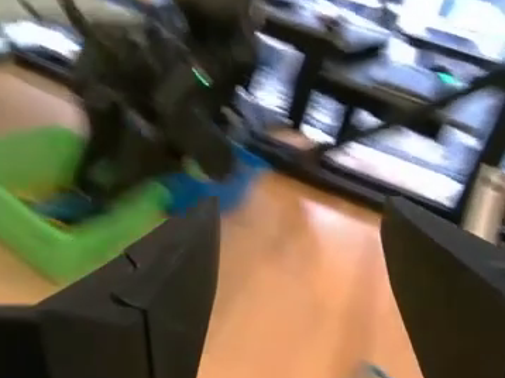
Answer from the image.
- What's the horizontal offset of the green basket @ (17,162) from the tool tip in this view?
- 23.4 cm to the left
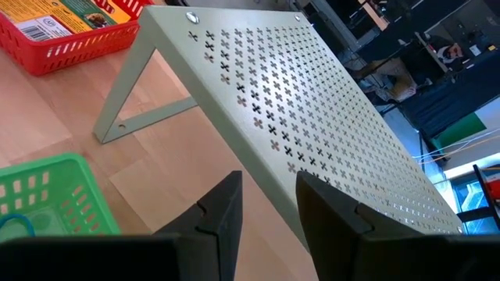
- What's the horizontal offset of the green basket @ (51,193) from the tool tip in this view?
- 15.3 cm to the left
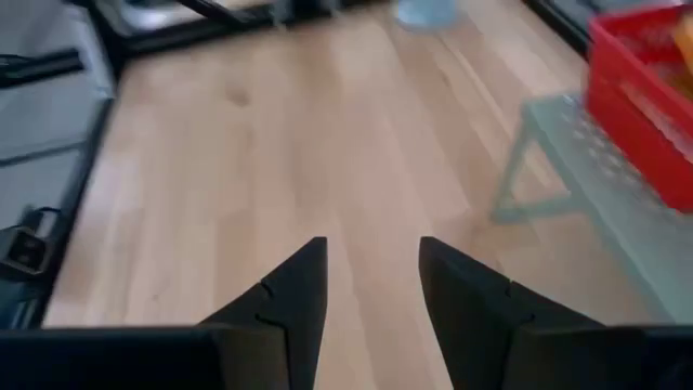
- What's the horizontal offset of the red basket @ (641,109) from the tool tip in this view?
- 14.3 cm to the right
